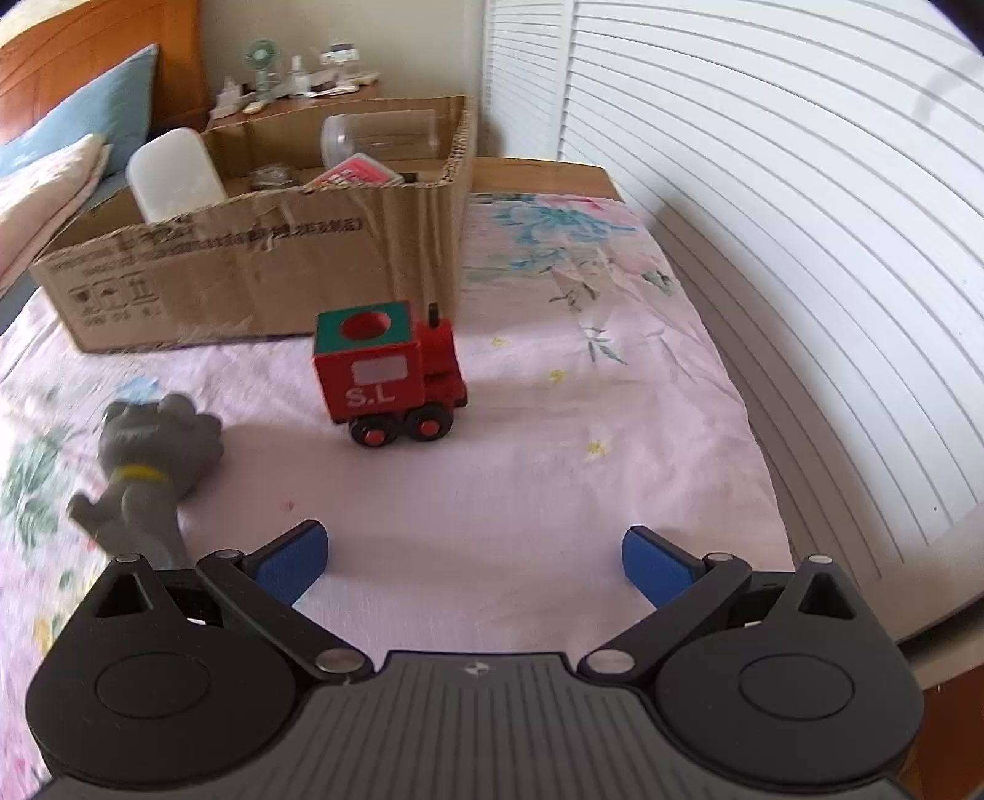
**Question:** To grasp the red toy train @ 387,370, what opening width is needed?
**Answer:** It's about 5.0 centimeters across.

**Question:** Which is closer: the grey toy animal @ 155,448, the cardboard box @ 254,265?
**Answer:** The closer one is the grey toy animal.

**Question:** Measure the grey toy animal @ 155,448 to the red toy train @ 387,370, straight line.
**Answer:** Around 9.0 centimeters, point to point.

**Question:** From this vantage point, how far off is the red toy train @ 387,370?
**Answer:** 15.1 centimeters from the camera.

